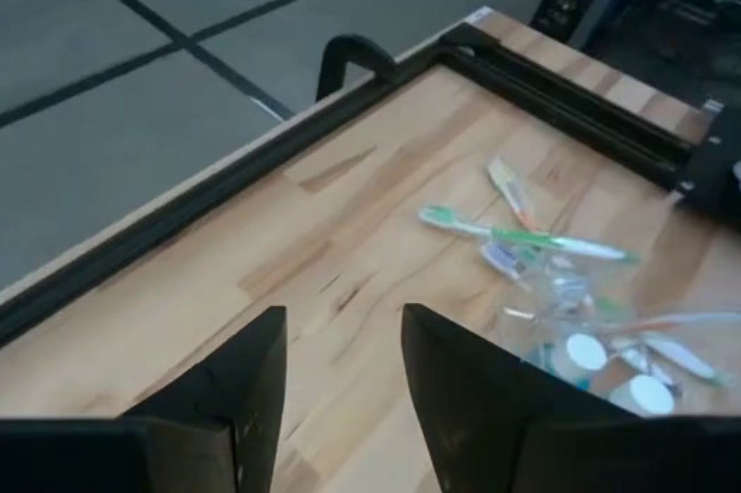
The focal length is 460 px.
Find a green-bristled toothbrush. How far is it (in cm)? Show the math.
Location: (438, 216)
Edges: (419, 212), (632, 262)
Apparent span = sqrt((632 - 419)^2 + (262 - 212)^2) = 219 px
True span: about 20.4 cm
Distance = focal length * true span / apparent span = 460 * 20.4 / 219 = 42.8 cm
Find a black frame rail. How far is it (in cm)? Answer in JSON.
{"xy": [595, 122], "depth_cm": 53.4}
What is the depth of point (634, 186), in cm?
49.0
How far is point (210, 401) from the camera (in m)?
0.062
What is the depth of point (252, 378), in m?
0.068
